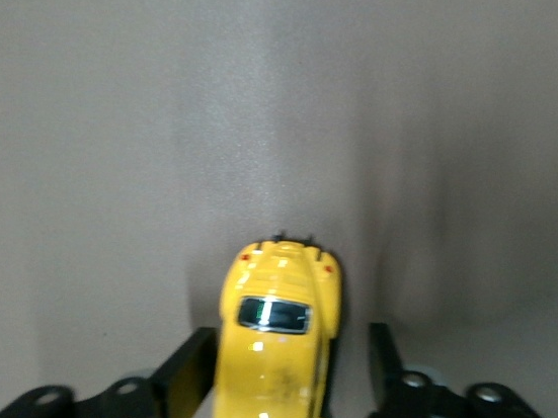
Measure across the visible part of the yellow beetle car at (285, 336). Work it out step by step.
True size ≈ 3.8 cm
Edge pixels: (221, 332), (329, 340)
Size in the image = √((329 − 221)² + (340 − 332)²) = 108 px
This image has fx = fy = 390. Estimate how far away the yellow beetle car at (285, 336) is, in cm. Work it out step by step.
Distance = focal length × true size ÷ size in the image = 390 × 3.8 ÷ 108 = 13.7 cm
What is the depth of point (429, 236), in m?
0.16
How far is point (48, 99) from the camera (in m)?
0.16
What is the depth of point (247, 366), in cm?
13.0
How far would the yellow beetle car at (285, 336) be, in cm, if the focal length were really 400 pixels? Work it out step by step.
Distance = focal length × true size ÷ size in the image = 400 × 3.8 ÷ 108 = 14.1 cm
